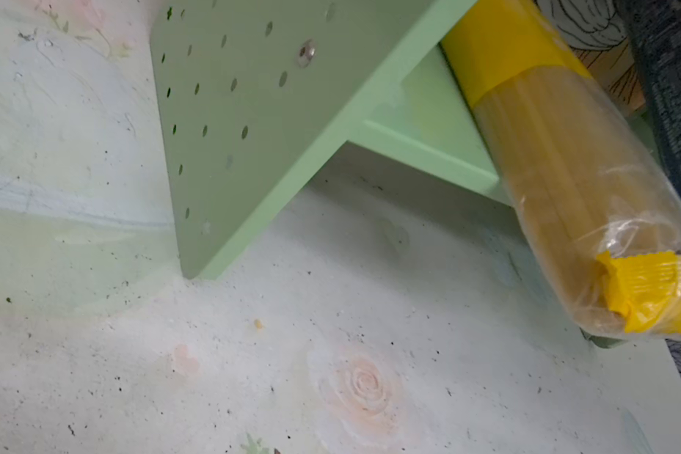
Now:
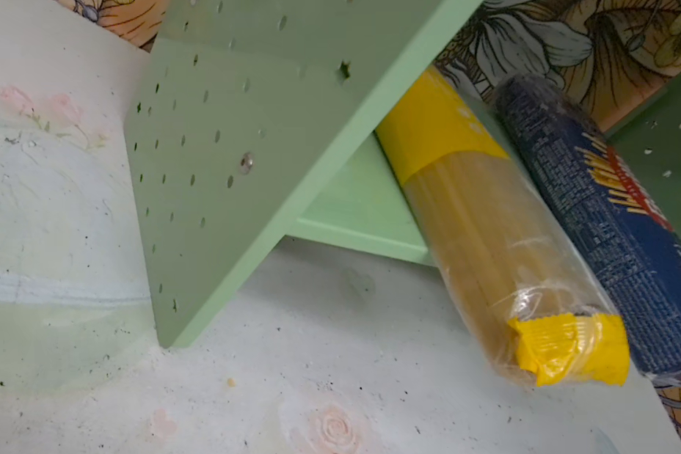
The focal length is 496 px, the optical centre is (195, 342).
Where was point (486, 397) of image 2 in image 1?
[516, 364]
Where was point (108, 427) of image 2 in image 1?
[125, 359]
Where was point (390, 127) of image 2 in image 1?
[460, 37]
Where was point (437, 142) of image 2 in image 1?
[518, 55]
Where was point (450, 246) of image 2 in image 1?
[527, 173]
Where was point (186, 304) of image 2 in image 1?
[215, 229]
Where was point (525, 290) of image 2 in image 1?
[617, 223]
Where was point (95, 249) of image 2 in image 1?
[116, 166]
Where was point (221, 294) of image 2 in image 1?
[263, 213]
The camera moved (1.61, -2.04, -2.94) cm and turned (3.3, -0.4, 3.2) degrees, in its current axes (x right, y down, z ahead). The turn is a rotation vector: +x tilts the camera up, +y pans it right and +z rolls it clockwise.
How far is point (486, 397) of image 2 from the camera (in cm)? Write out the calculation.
Same point in image 1: (516, 364)
Lens distortion: small
With the camera's turn undone = (516, 364) rotated by (-3.3, 0.4, -3.2) degrees = (524, 375)
Parallax in x = 524 - 486 = 38 px
Pixels from centre = 524 - 195 = 329 px
Depth = (focal length × move right - pixels from centre × move ahead) / parallax = (496 × 1.61 - 329 × (-2.94)) / 38 = (798.56 - (-967.26)) / 38 = 1765.82 / 38 = 46.5 cm
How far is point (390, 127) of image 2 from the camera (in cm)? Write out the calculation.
Same point in image 1: (460, 37)
Lens distortion: small, but non-square pixels can throw off triangulation
Estimated depth ≈ 29.5 cm
